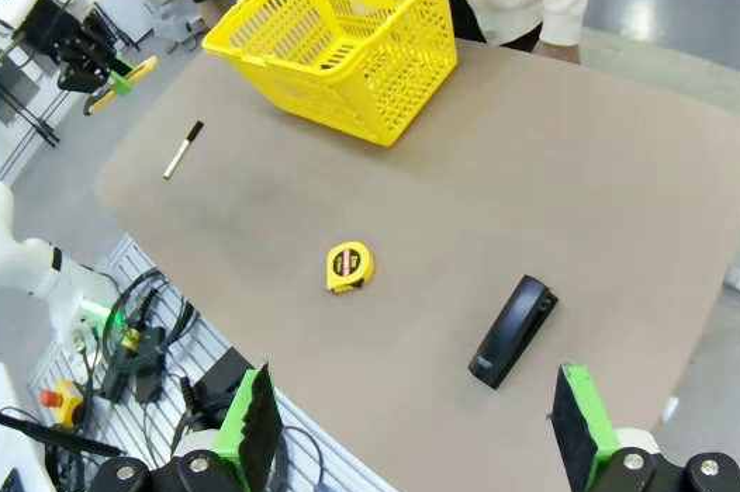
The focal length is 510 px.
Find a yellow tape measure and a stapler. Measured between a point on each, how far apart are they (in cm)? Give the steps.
Yellow tape measure: at (351, 266), depth ≈ 62.9 cm
Stapler: at (532, 301), depth ≈ 48.9 cm
Offset across the image ≈ 19.5 cm
Depth offset = 62.9 - 48.9 = 14.0 cm
Distance = √(offset across the image² + depth offset²) = √(19.5² + 14.0²) = 24.0 cm
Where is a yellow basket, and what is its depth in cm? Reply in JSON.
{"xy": [342, 37], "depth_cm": 90.8}
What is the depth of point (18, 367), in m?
2.245
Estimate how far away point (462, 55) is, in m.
0.786
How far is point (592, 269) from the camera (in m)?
0.536
